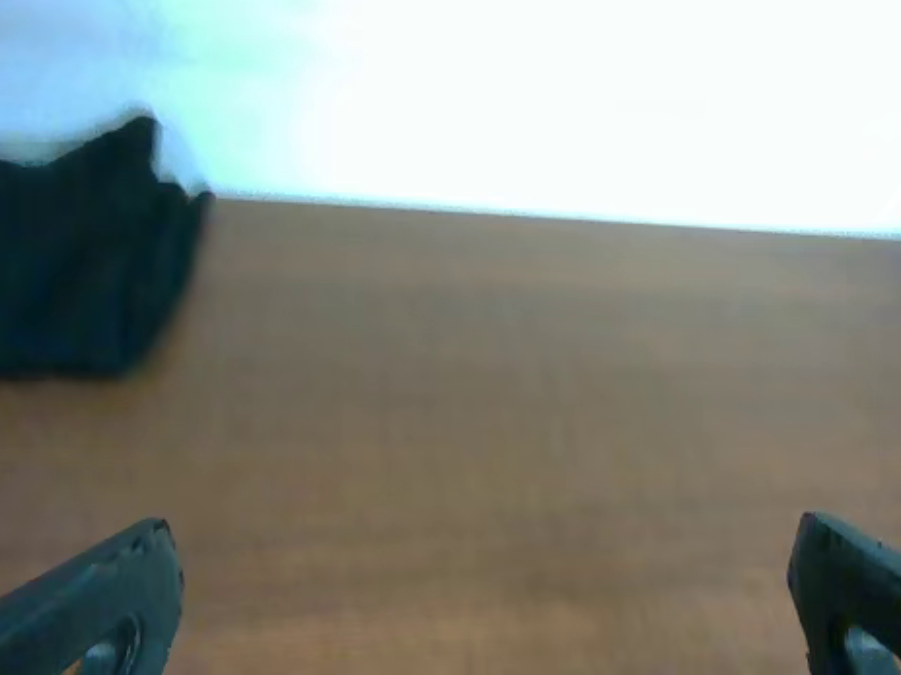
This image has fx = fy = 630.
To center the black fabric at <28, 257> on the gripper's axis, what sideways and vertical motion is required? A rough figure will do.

Left: 29 centimeters / down: 6 centimeters

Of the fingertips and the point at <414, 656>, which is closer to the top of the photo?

The fingertips

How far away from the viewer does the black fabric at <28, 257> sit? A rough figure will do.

39 centimeters

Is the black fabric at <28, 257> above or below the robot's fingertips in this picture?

Above

